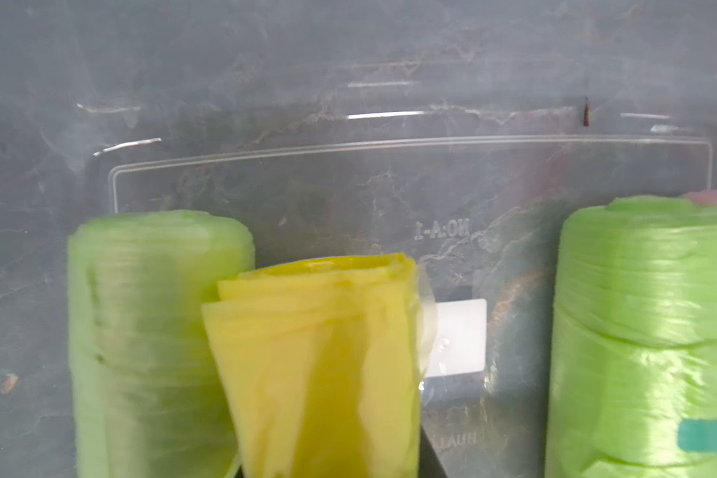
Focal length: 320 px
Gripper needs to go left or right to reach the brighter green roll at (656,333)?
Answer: Right
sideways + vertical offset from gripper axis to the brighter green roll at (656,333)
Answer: Right: 98 mm / up: 23 mm
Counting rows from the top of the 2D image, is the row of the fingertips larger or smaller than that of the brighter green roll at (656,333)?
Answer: Larger
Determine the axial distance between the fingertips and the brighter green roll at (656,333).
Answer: About 16 mm
